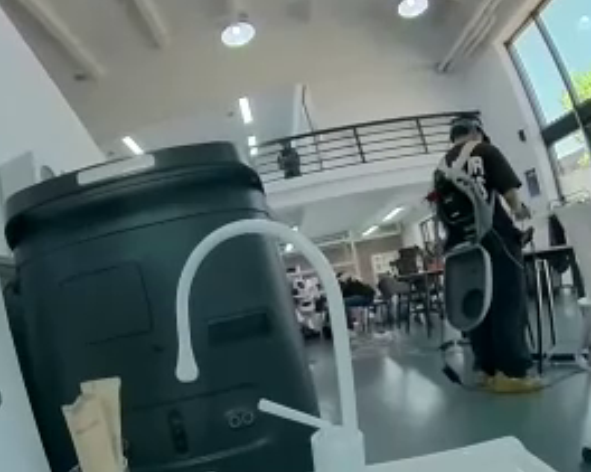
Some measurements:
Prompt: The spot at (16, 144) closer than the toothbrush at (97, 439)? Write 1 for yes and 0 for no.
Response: 0

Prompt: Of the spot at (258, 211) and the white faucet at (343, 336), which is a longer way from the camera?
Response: The spot at (258, 211) is the farther one.

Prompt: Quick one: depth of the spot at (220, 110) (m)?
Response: Maybe 5.877 m.

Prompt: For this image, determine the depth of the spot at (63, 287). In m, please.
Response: Close to 0.495 m.

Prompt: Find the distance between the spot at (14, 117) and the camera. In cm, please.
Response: Maybe 185.8 cm.

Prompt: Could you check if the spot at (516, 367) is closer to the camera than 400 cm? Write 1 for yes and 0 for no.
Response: 1

